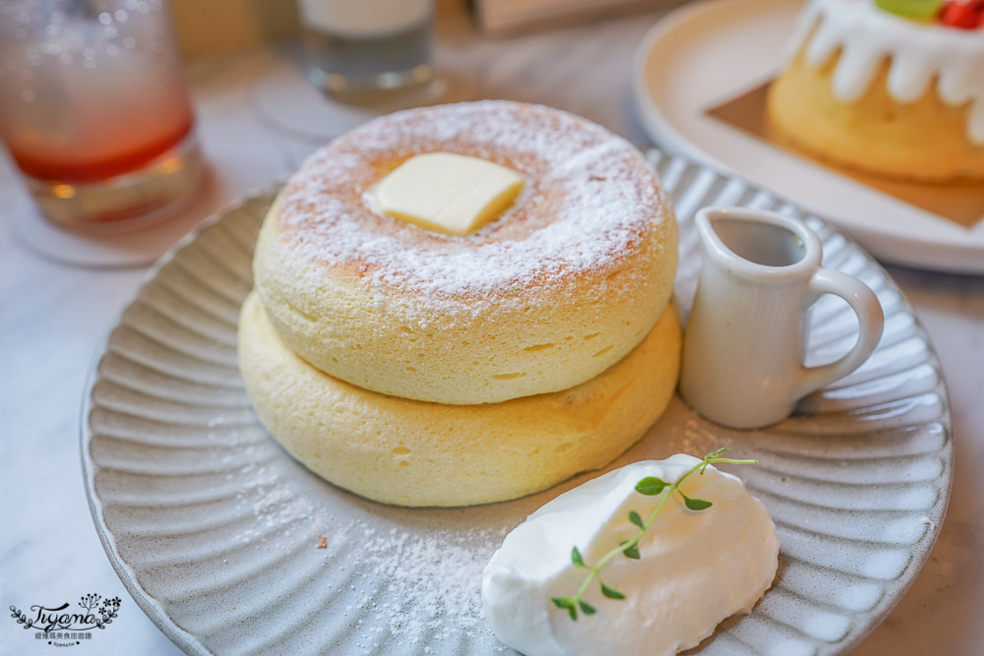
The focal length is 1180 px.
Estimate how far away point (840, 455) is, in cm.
31.3
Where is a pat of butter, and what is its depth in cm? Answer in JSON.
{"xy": [448, 192], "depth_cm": 32.3}
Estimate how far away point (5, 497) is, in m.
0.328
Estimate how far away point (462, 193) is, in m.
0.323
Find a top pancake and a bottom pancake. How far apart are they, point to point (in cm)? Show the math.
Top pancake: pixel (478, 278), depth ≈ 29.6 cm
Bottom pancake: pixel (452, 434), depth ≈ 30.2 cm
Gap across the image ≈ 4.0 cm
Depth gap = 30.2 − 29.6 = 0.6 cm
Straight-line distance = √(gap across the image² + depth gap²) = √(4.0² + 0.6²) = 4.0 cm
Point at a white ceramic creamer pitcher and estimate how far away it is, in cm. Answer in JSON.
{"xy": [763, 318], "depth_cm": 31.0}
